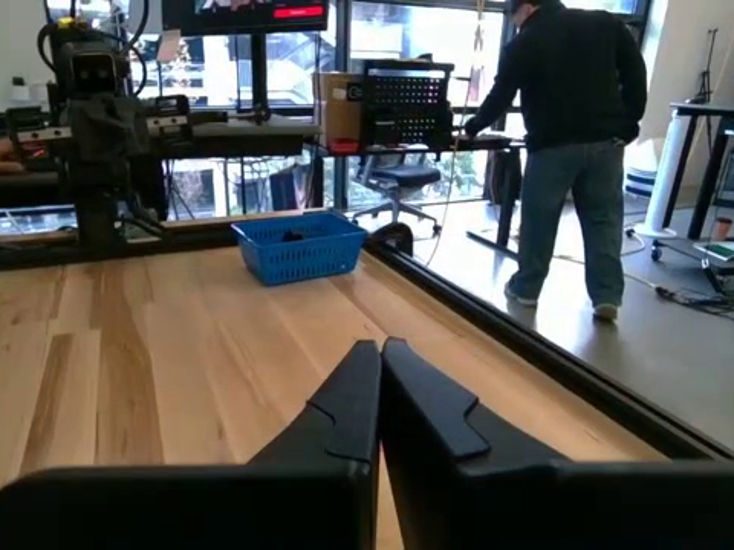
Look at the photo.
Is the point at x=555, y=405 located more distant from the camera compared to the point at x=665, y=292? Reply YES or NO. NO.
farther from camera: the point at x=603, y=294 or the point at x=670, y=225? The point at x=670, y=225.
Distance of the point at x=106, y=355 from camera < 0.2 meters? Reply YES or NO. NO.
